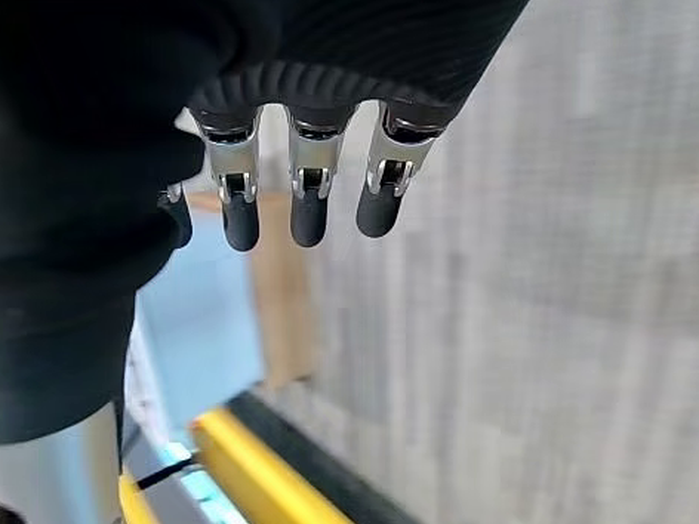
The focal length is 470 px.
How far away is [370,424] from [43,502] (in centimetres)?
95.7

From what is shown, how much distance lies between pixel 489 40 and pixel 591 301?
54.6 centimetres

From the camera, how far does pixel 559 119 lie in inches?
20.63

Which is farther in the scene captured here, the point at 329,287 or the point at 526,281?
the point at 329,287

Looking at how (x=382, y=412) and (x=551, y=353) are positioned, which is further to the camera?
(x=382, y=412)

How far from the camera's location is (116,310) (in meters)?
0.060

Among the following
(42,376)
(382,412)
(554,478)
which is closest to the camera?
(42,376)

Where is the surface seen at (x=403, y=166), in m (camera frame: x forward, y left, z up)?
(0.151, -0.016, 0.029)

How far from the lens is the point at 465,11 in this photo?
7.5cm

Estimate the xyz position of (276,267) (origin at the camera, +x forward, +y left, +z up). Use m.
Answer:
(0.873, 0.139, -0.010)

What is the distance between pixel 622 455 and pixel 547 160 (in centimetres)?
36.2

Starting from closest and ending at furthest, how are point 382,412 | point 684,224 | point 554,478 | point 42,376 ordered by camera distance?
point 42,376 < point 684,224 < point 554,478 < point 382,412

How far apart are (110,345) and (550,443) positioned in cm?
70.9

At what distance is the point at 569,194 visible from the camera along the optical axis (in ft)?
1.776

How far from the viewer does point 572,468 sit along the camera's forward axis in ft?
2.108

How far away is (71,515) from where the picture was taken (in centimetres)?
6.9

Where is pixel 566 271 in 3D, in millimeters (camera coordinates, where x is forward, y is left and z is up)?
(573, -244, -14)

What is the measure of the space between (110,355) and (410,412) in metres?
0.851

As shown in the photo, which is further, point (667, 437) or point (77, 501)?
point (667, 437)

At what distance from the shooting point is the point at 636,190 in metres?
0.496

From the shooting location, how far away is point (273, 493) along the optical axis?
1040mm

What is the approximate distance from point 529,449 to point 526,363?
5.40 inches

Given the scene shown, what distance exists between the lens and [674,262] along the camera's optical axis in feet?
1.613
